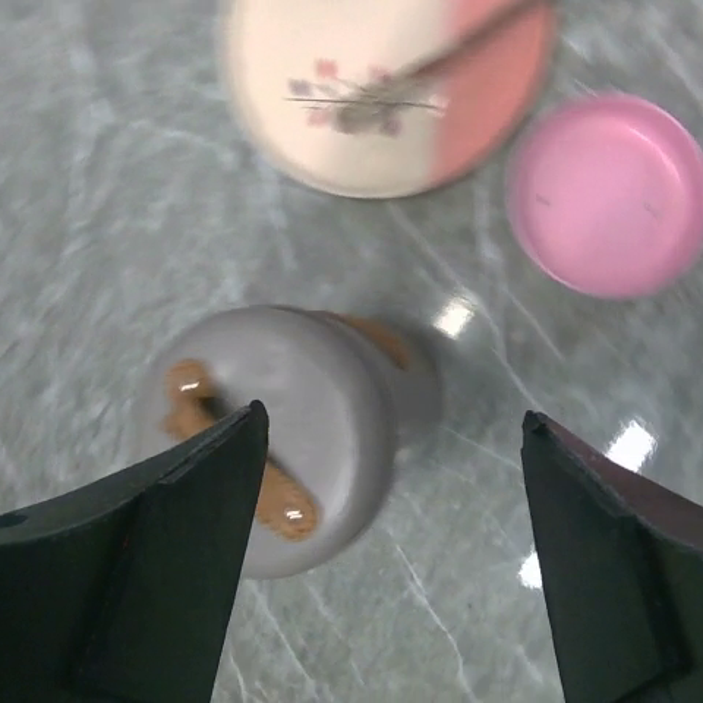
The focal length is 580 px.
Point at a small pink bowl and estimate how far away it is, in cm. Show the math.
Pixel: (609, 182)
Edges: (609, 94), (609, 298)
Apparent size = 298 - 94 = 204 px
Physical size: about 11.3 cm
Distance = focal length * physical size / apparent size = 580 * 11.3 / 204 = 32.1 cm
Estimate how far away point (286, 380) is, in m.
0.211
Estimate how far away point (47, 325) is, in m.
0.422
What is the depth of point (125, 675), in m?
0.081
